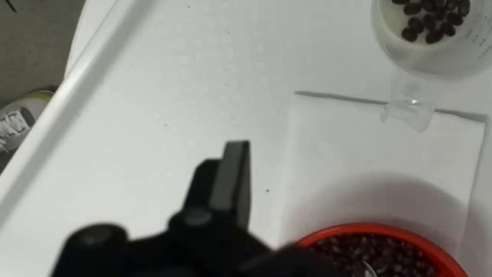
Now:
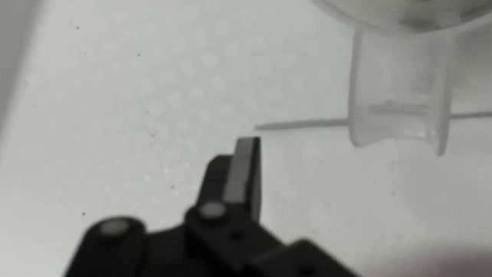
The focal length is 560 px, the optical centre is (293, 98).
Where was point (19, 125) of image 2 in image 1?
[129, 60]
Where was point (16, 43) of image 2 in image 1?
[144, 8]
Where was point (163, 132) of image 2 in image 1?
[234, 83]
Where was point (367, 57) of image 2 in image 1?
[371, 64]
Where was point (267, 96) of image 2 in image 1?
[307, 75]
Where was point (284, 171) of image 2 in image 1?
[307, 120]
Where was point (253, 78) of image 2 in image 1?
[300, 62]
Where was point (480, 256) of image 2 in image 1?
[406, 182]
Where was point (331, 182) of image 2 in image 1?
[333, 130]
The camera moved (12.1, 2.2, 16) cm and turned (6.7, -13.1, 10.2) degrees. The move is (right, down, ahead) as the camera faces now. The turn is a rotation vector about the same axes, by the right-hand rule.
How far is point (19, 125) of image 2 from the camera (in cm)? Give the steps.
Same point in image 1: (129, 60)
Lens distortion: small
Without the rotation = (129, 60) rotated by (-6.7, 13.1, -10.2) degrees = (263, 143)
Disparity in x = 263 - 19 = 244 px
Pixels from centre = 263 - 293 = -30 px
Depth = (focal length × move right - pixels from centre × move ahead) / disparity = (560 × 12.1 - (-30) × 16) / 244 = (6776 - (-480)) / 244 = 7256 / 244 = 29.7 cm
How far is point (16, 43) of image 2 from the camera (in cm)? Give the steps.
Same point in image 1: (144, 8)
Lens distortion: small
Without the rotation = (144, 8) rotated by (-6.7, 13.1, -10.2) degrees = (269, 92)
Disparity in x = 269 - 16 = 253 px
Pixels from centre = 269 - 293 = -24 px
Depth = (focal length × move right - pixels from centre × move ahead) / disparity = (560 × 12.1 - (-24) × 16) / 253 = (6776 - (-384)) / 253 = 7160 / 253 = 28.3 cm
